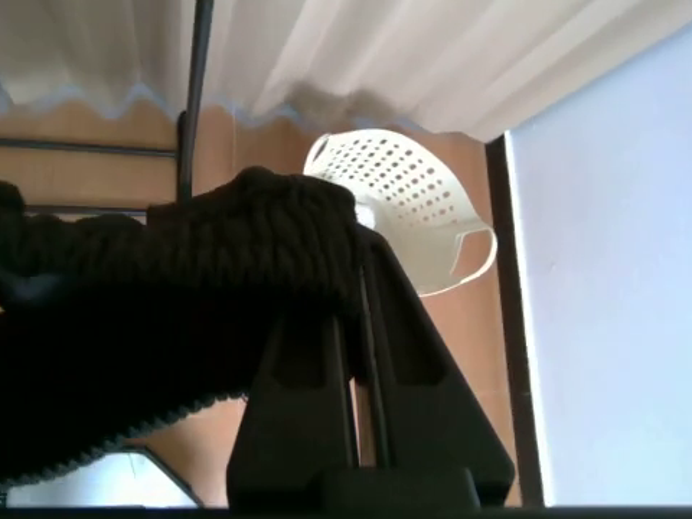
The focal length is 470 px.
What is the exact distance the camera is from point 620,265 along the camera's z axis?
3.721ft

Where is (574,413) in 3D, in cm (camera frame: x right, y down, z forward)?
(58.5, 39.6, 125.4)

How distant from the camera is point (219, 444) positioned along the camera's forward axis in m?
1.139

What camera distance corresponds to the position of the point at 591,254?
1.208 meters

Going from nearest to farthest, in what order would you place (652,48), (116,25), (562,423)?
(116,25) → (652,48) → (562,423)

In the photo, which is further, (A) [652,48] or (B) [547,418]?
(B) [547,418]

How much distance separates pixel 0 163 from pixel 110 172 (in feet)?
0.819

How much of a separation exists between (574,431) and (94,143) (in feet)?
4.728

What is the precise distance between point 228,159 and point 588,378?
1.087 meters

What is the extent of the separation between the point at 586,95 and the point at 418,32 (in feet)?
1.697

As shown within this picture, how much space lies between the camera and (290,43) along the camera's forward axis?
95.6 cm

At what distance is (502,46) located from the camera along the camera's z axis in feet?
3.466

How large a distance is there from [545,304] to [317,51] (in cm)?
89.7

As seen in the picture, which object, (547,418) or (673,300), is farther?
(547,418)

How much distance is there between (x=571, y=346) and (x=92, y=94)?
135.2 centimetres

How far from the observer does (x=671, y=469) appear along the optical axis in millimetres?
1046

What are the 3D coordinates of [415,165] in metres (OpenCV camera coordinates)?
(0.167, -0.228, 1.154)

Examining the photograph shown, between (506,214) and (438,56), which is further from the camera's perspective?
(506,214)

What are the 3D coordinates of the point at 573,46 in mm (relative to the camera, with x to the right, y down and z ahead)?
(505, -475, 1088)

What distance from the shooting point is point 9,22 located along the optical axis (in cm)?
82.3

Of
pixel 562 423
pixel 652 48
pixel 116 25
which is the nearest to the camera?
pixel 116 25

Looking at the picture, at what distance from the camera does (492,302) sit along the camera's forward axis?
1.505 metres

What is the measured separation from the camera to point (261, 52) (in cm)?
100.2
